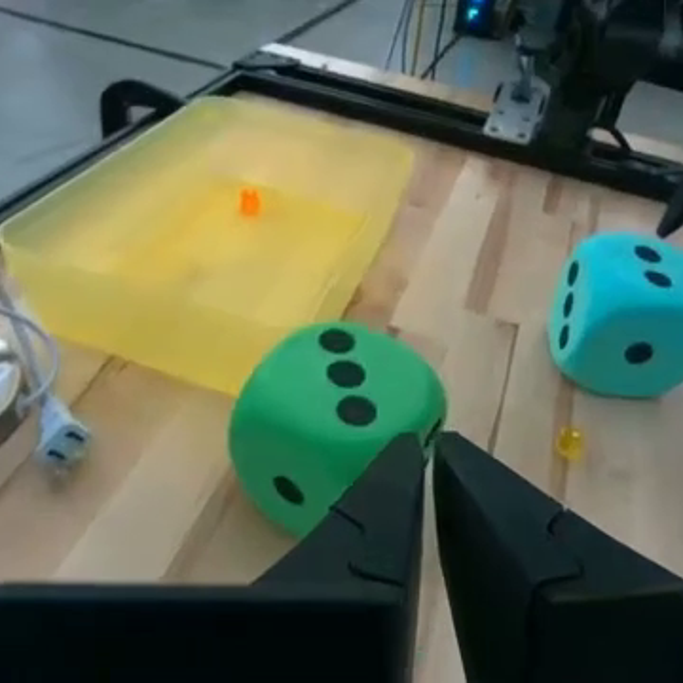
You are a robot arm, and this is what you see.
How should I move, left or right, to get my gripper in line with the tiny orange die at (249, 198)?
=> left
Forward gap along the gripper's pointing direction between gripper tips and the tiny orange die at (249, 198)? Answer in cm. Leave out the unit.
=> 41.0
